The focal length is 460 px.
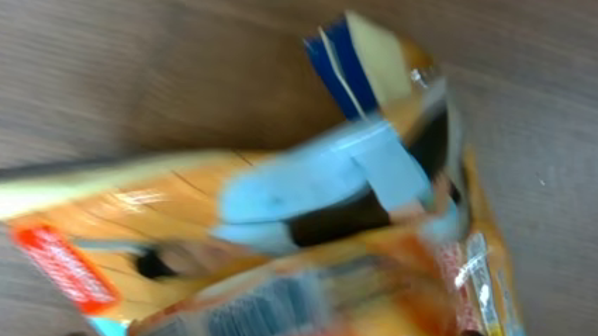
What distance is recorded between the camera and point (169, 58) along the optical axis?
13.5cm

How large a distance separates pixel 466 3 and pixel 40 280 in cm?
16.9

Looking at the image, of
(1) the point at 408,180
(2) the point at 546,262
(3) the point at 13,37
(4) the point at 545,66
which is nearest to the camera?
(1) the point at 408,180

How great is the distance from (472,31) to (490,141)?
0.122ft

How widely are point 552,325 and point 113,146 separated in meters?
0.187

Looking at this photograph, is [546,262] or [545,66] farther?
[546,262]

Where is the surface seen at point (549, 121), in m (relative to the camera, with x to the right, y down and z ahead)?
(0.083, -0.015, 0.156)

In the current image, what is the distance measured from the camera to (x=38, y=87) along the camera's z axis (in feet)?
0.438

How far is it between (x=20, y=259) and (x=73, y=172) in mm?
43

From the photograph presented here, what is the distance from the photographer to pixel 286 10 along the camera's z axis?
0.438 feet

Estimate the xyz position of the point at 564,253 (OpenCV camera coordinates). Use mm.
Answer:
(102, 33, 178)

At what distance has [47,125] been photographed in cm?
13.8

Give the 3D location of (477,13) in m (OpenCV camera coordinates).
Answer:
(0.052, -0.045, 0.140)

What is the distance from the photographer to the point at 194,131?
14.4cm

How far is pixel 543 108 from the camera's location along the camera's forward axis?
0.154 meters

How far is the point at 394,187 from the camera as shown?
0.106 m

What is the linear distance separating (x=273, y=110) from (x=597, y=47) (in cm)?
10.3

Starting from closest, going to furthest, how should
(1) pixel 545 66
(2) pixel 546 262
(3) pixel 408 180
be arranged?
(3) pixel 408 180, (1) pixel 545 66, (2) pixel 546 262

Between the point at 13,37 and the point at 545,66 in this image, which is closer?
the point at 13,37

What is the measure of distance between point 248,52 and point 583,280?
0.158 m

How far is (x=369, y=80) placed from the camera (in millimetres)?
136

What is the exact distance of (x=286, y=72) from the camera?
5.52 inches
